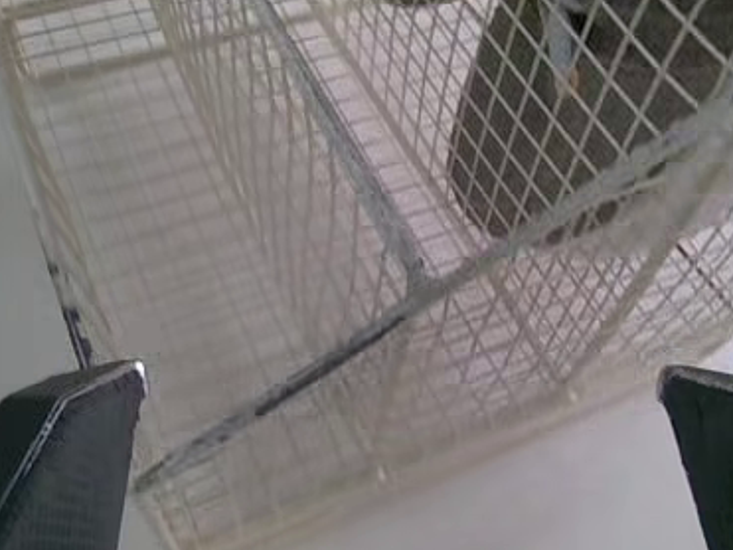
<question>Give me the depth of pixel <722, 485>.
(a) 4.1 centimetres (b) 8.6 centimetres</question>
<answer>(b)</answer>
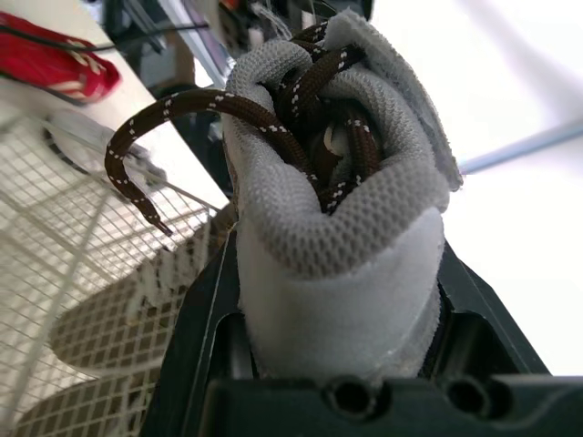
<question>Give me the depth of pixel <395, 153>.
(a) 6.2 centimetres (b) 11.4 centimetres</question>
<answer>(a)</answer>
